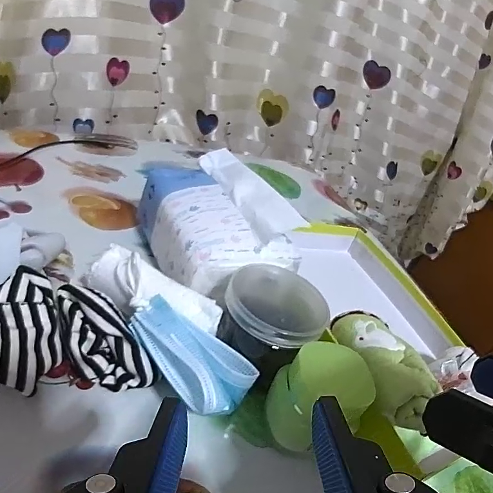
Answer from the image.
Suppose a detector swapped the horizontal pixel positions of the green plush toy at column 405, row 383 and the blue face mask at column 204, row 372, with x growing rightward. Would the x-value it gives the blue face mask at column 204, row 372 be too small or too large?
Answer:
Too large.
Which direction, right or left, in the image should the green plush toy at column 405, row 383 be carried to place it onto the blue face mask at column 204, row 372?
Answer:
Left.
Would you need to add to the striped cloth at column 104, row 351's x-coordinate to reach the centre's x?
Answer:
Yes.
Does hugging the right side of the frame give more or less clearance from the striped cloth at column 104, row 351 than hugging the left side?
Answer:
More.
